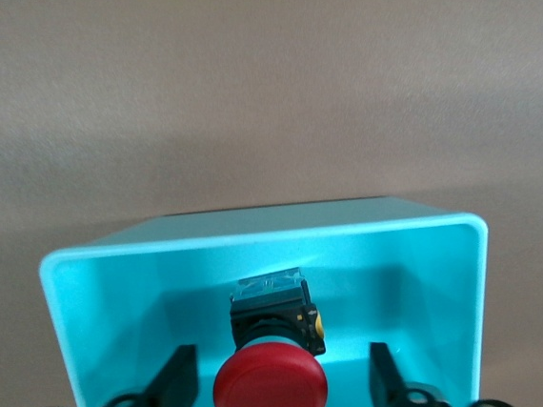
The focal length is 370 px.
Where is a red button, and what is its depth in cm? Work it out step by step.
Position in the image: (270, 387)
Edges: (213, 392), (327, 392)
Size in pixels = 327 − 213 = 114 px
Actual size ≈ 3.7 cm
Depth = focal length × actual size / size in pixels = 370 × 3.7 / 114 = 12.0 cm
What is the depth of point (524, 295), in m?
0.208
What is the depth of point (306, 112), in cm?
17.5
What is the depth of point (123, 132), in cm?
17.0
